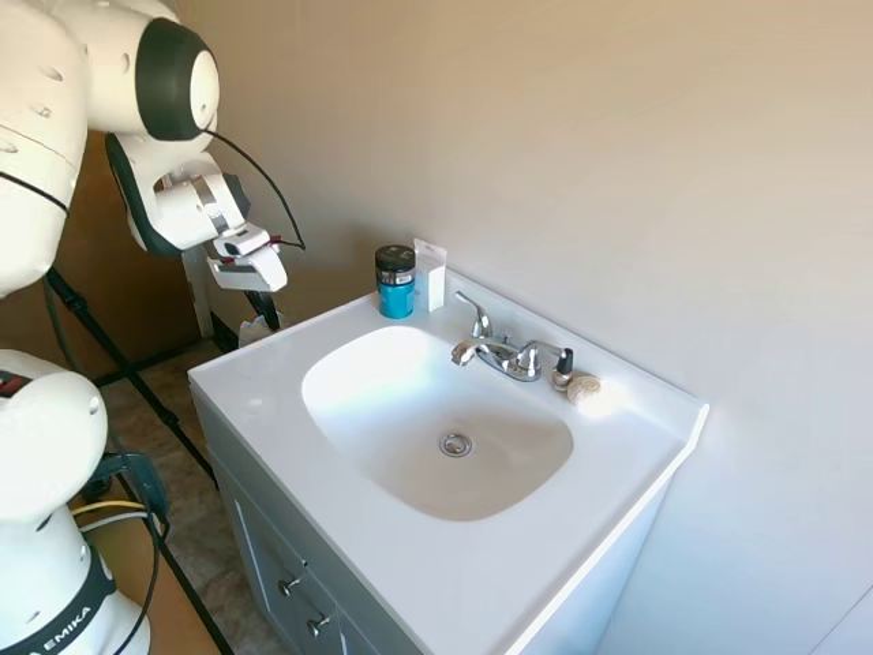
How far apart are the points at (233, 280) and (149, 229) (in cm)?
23.8
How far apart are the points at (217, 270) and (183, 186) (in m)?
0.241
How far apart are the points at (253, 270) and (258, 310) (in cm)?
11.2
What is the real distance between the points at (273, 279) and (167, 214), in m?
0.200
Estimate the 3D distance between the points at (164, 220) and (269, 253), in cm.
18.2
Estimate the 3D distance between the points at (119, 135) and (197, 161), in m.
0.235
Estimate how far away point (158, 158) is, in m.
0.662
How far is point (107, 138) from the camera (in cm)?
64.7
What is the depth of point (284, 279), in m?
0.954
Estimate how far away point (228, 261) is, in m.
0.961
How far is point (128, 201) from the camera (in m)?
0.719
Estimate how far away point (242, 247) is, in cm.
90.4
